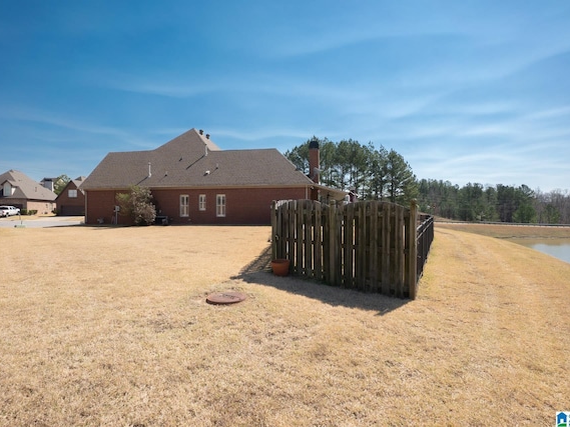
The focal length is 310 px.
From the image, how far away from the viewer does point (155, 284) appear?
6.04 m

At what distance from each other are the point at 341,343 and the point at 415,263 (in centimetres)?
256

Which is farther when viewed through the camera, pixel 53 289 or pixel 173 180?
pixel 173 180

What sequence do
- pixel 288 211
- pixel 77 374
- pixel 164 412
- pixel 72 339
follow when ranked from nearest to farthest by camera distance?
1. pixel 164 412
2. pixel 77 374
3. pixel 72 339
4. pixel 288 211

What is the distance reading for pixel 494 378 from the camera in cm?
313

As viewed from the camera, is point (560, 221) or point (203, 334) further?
point (560, 221)

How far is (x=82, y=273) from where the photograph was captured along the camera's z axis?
6923 mm

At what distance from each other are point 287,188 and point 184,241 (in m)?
10.9

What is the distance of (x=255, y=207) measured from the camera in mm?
23128

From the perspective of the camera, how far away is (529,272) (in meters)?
8.63

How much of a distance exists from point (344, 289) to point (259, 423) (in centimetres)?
404

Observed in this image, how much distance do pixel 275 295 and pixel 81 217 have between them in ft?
143

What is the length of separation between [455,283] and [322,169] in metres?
41.3

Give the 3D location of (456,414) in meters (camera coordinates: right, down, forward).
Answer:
(1.41, 1.66, 2.57)

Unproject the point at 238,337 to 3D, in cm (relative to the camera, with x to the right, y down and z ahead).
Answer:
(-58, 155, 379)

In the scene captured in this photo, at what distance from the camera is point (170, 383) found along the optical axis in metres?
2.83

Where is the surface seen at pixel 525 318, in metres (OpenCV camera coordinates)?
(3.78, 1.66, 4.94)

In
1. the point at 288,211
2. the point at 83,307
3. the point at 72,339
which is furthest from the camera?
the point at 288,211

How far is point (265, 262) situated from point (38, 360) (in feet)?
19.4

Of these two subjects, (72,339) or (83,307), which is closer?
(72,339)

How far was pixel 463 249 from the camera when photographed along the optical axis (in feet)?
39.9

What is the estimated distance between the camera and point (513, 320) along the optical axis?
15.8 ft

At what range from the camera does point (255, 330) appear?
13.2ft
